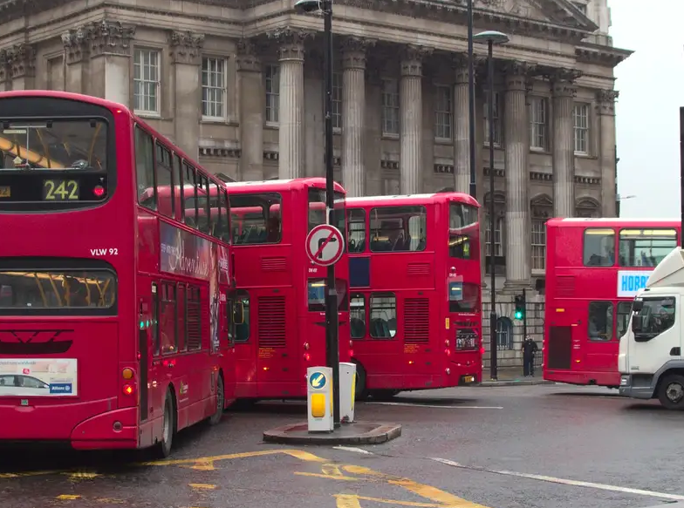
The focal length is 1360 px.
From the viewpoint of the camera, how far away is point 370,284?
28.6 metres

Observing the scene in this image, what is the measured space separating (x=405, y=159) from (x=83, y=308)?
151 ft

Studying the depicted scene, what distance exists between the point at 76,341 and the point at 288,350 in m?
11.3

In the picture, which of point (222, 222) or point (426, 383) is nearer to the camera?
point (222, 222)

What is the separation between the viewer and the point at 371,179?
6108cm

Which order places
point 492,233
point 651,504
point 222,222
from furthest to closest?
point 492,233 → point 222,222 → point 651,504

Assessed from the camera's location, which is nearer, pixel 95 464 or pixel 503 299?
pixel 95 464

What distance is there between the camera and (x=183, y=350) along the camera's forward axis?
1809 centimetres

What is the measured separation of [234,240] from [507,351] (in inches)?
1330

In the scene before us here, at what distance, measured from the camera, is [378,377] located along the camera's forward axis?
28.7m

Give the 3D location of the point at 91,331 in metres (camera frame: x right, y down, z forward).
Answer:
(-2.72, 0.84, 14.83)

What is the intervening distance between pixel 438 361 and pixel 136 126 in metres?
13.9

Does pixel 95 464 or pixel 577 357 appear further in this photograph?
pixel 577 357

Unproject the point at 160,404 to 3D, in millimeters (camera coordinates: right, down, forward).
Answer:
(-2170, 1812, 16369)

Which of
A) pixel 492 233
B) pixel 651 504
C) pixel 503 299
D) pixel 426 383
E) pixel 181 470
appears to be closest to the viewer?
pixel 651 504

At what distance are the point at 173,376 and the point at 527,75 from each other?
165ft

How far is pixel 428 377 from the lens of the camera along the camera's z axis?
92.3 ft

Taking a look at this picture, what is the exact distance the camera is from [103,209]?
14.7 meters

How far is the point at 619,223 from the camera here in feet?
104

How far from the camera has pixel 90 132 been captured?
1483 cm

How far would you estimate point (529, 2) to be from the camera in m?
64.2

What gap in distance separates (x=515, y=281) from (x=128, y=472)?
156 feet

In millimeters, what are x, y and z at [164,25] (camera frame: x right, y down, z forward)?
(-7156, -9225, 55000)
